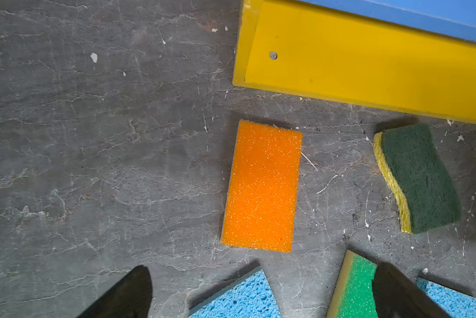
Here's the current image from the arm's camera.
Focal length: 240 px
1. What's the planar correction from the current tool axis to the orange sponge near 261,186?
left 0.1 in; down 2.1 in
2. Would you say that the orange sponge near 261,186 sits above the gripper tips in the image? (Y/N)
Y
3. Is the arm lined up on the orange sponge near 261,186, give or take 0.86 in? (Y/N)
N
